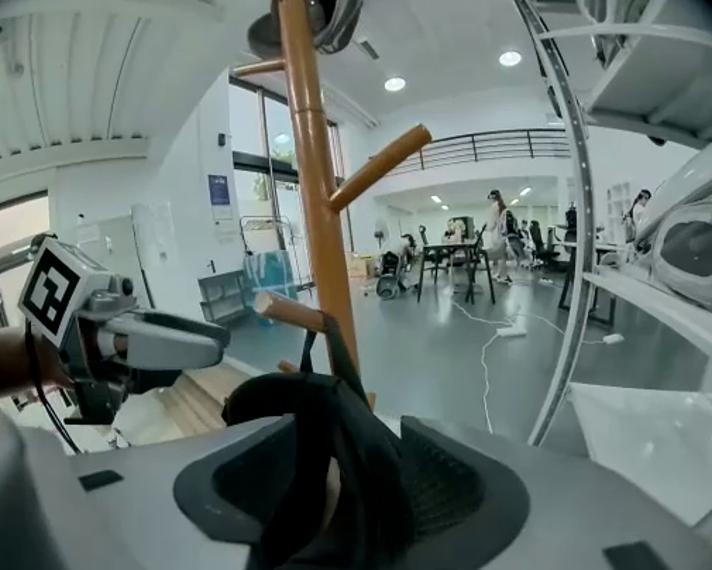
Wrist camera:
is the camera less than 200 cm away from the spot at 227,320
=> no
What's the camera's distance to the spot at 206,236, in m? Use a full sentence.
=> The camera is separated from the spot at 206,236 by 2.503 m.
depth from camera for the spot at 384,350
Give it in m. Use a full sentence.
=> From where the picture was taken, the spot at 384,350 is about 1.653 m away.
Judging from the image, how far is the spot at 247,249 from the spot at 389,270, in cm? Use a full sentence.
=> The segment joining the spot at 247,249 and the spot at 389,270 has a length of 218.6 cm.
